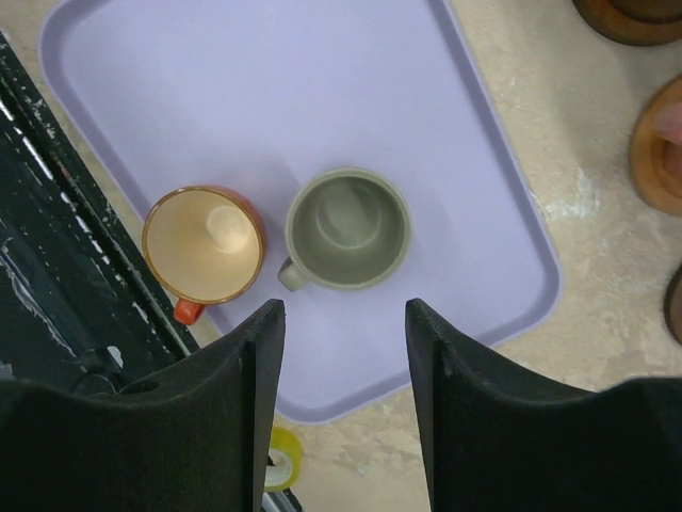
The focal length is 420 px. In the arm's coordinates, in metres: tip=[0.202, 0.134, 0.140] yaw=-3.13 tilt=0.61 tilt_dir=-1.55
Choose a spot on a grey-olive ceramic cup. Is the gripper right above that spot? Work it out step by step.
Grey-olive ceramic cup: at (348, 226)
Spot straight below the gripper: (347, 232)
Offset right in the image: about 0.001 m
Offset up in the image: about 0.004 m
Image right, in the arm's axes = (cos(yaw), sin(yaw)) = (cos(-3.13), sin(-3.13)) = (-1.000, -0.012)
Image up, in the arm's axes = (-sin(yaw), cos(yaw)) = (0.012, -1.000)
Move = offset right * image right + offset up * image up = 0.001 * (-1.000, -0.012) + 0.004 * (0.012, -1.000) = (-0.001, -0.004) m
Target = tip + move = (0.202, 0.134) + (-0.001, -0.004) = (0.201, 0.130) m
Length of the move = sqrt((-0.001)^2 + (-0.004)^2) = 0.004 m
Lined up (within 0.02 m)? 0.004 < 0.02, so yes
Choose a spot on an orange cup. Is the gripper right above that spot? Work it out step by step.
Orange cup: at (205, 242)
Spot straight below the gripper: (347, 232)
Offset right in the image: about -0.090 m
Offset up in the image: about -0.005 m
Image right, in the arm's axes = (cos(yaw), sin(yaw)) = (cos(-3.13), sin(-3.13)) = (-1.000, -0.012)
Image up, in the arm's axes = (-sin(yaw), cos(yaw)) = (0.012, -1.000)
Move = offset right * image right + offset up * image up = -0.090 * (-1.000, -0.012) + (-0.005) * (0.012, -1.000) = (0.090, 0.006) m
Target = tip + move = (0.202, 0.134) + (0.090, 0.006) = (0.292, 0.140) m
Length of the move = sqrt(0.090^2 + 0.006^2) = 0.090 m
Lined up (within 0.02 m)? 0.090 >= 0.02, so no
